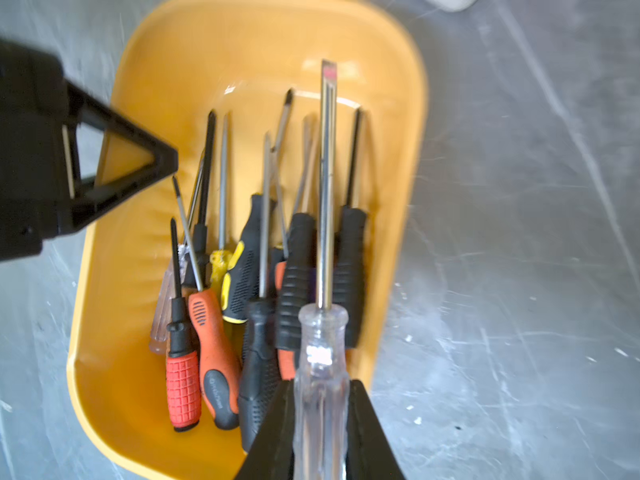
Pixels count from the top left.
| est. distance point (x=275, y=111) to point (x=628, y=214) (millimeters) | 239 |
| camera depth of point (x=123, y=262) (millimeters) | 171 |
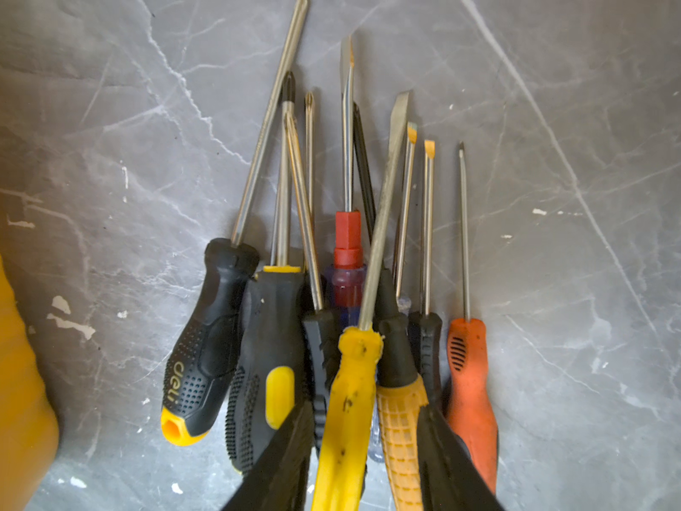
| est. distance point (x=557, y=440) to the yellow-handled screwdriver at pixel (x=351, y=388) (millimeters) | 127 |
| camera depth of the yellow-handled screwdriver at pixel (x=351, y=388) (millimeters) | 95 |
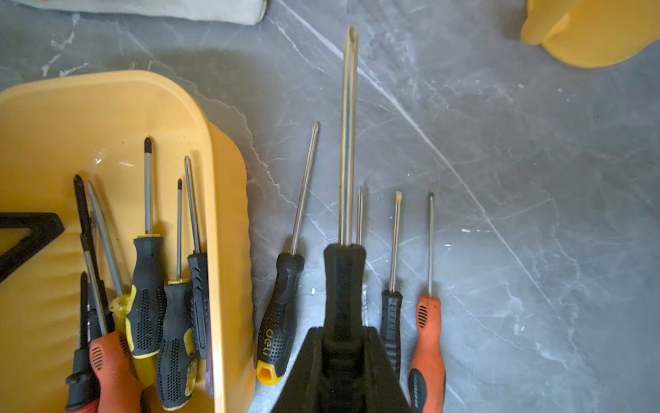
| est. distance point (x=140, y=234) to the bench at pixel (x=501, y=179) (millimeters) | 296 |
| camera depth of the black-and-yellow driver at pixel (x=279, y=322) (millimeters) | 164 |
